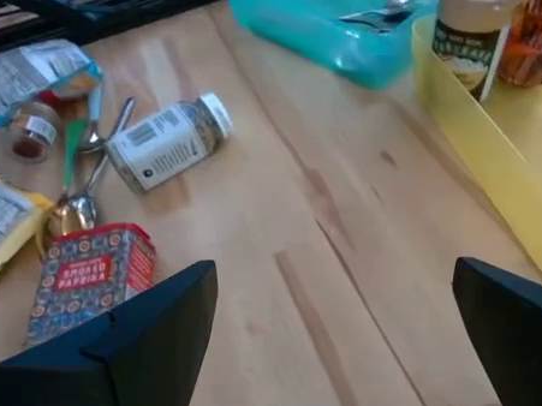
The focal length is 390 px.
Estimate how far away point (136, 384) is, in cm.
6.6
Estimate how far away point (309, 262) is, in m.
0.298
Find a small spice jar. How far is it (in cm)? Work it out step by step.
Pixel: (36, 124)
Edges: (17, 159), (47, 105)
Span in the image = √((47 − 17)² + (159 − 105)²) = 62 px
Physical span ≈ 6.0 cm
Distance = focal length × physical span / span in the image = 390 × 6.0 / 62 = 37.7 cm
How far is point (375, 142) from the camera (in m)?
0.361
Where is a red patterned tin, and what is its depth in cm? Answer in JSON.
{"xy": [100, 258], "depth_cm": 26.5}
